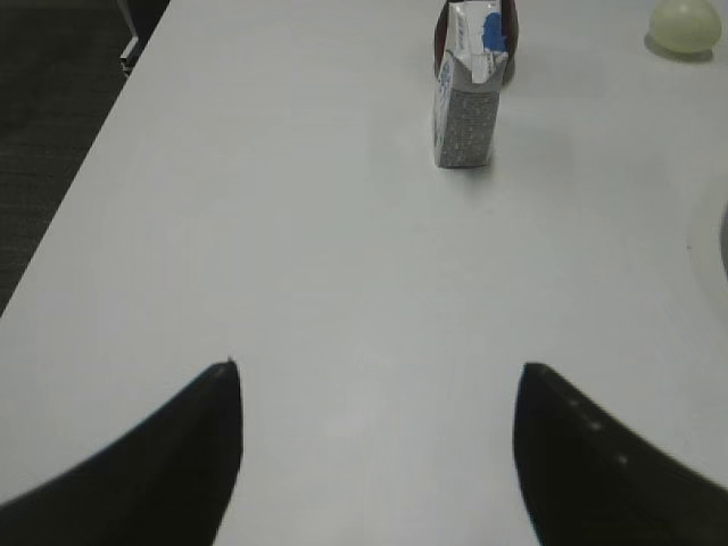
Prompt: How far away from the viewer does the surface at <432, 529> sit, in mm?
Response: 280mm

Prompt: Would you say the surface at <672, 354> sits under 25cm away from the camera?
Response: no

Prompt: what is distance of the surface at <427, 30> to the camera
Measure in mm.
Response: 505mm

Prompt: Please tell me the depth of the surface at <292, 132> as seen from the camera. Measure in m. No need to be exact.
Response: 0.43m

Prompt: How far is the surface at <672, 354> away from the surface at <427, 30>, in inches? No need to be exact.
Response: 13in

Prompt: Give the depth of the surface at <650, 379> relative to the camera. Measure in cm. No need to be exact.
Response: 33cm

